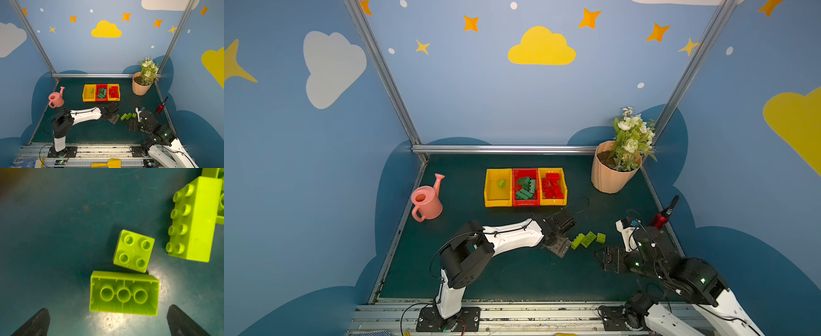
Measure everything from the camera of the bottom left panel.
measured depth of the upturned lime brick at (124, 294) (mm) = 114
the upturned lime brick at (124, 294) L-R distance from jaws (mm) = right: 16
